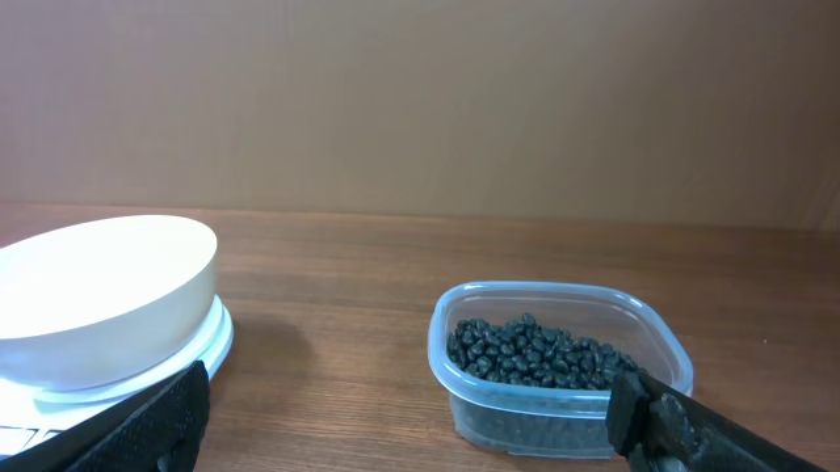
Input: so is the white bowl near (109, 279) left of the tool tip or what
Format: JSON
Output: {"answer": true}
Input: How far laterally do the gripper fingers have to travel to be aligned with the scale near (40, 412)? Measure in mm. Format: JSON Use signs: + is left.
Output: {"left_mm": 252}
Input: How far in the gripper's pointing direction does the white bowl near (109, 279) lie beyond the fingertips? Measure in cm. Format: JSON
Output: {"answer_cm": 24}
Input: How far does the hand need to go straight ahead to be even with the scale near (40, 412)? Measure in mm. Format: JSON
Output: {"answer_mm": 134}
